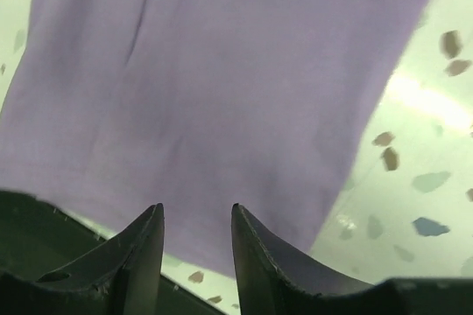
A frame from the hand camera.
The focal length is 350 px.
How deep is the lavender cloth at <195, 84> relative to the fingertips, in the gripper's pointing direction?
0.094m.
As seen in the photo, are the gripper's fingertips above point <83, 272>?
Yes.
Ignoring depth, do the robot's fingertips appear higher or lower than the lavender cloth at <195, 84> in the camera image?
Lower.
